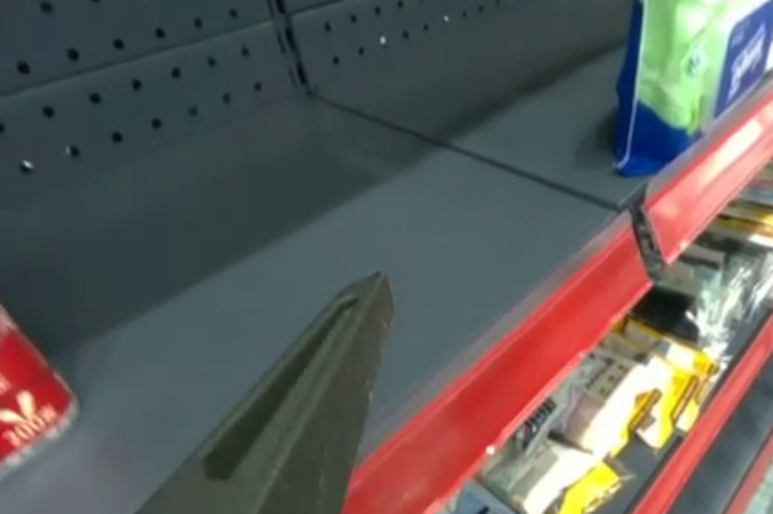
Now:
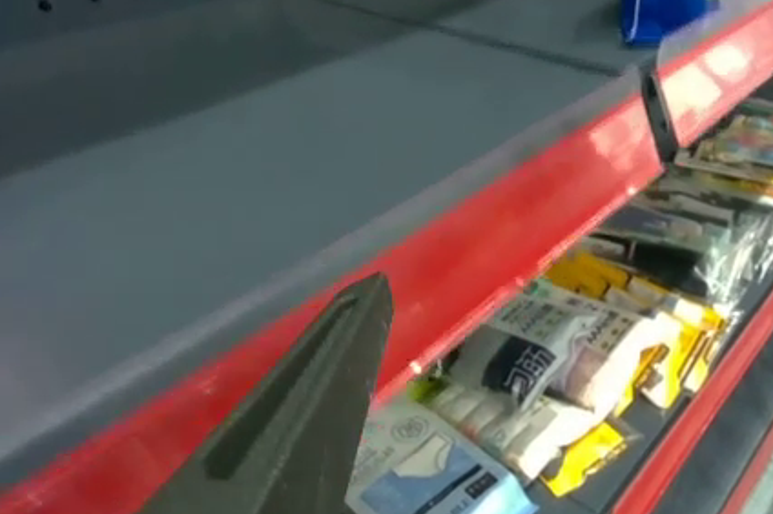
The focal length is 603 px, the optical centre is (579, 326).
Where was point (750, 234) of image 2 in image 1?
[739, 276]
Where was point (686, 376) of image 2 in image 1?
[678, 417]
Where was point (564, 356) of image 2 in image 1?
[564, 403]
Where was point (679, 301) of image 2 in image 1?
[671, 345]
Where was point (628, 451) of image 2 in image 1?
[623, 490]
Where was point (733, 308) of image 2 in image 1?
[722, 352]
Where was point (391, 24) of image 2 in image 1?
[411, 138]
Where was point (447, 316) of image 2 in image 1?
[472, 448]
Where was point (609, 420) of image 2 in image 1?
[606, 460]
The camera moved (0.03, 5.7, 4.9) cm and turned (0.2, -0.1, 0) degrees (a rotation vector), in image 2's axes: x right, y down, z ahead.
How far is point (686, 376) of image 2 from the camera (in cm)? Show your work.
In image 1: (678, 417)
Lens distortion: small
With the camera's turn undone = (678, 417) rotated by (-0.2, 0.1, 0) degrees = (679, 419)
Parallax in y = 419 - 376 = 43 px
Pixels from centre = 419 - 326 = 93 px
Depth = (focal length × move down - pixels from centre × move ahead) / parallax = (603 × 5.7 - 93 × 4.9) / 43 = (3437.1 - 455.7) / 43 = 2981.4 / 43 = 69.3 cm
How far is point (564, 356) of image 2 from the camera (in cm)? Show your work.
In image 1: (564, 403)
Lens distortion: small
With the camera's turn undone = (564, 403) rotated by (-0.2, 0.1, 0) degrees = (565, 405)
Parallax in y = 405 - 356 = 49 px
Pixels from centre = 405 - 326 = 79 px
Depth = (focal length × move down - pixels from centre × move ahead) / parallax = (603 × 5.7 - 79 × 4.9) / 49 = (3437.1 - 387.1) / 49 = 3050 / 49 = 62.2 cm
